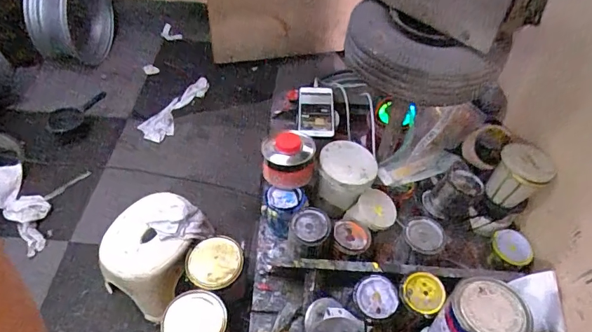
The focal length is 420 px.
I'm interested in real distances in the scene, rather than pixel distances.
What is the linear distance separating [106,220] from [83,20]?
1128 mm

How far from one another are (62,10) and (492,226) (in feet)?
6.732

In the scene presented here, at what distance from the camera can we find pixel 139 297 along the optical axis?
1.185 meters

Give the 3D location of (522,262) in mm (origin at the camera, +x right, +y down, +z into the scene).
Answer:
(423, 180, 794)

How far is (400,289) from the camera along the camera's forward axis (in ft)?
2.249

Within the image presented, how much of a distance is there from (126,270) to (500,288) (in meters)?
0.928

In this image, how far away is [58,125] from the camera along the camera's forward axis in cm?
175.8

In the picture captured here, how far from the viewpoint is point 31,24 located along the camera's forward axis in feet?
6.476

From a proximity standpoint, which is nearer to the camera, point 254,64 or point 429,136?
point 429,136

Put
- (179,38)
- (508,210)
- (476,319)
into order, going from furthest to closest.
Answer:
(179,38)
(508,210)
(476,319)

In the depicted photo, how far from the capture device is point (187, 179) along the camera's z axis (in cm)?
171.4

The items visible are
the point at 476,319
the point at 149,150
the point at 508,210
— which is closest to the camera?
the point at 476,319

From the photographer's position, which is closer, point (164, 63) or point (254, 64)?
point (254, 64)

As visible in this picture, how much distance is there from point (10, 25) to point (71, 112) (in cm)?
49.4

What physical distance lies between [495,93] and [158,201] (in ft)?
3.057

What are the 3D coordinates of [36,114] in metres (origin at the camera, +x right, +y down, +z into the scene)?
(-1.103, -0.219, 1.804)

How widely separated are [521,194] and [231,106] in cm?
133.3

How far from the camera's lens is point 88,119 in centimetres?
183.6

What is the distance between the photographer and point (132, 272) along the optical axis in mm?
1147

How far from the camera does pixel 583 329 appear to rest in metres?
0.652

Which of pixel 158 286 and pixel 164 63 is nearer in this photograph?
pixel 158 286

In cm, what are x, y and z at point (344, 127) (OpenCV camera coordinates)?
(12.9, -10.3, 114.3)

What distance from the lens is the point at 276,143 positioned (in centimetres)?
80.7
